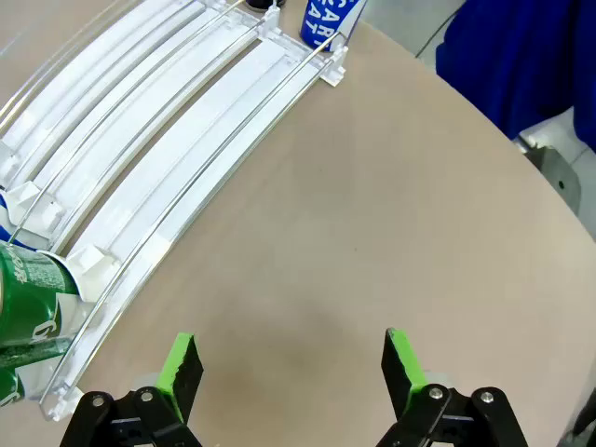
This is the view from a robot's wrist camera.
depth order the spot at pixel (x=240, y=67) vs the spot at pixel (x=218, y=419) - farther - the spot at pixel (x=240, y=67)
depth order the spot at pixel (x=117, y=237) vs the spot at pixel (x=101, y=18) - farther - the spot at pixel (x=101, y=18)
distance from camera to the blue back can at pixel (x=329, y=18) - 10 inches
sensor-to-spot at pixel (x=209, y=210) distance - 10 inches
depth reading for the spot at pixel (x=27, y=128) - 9 inches
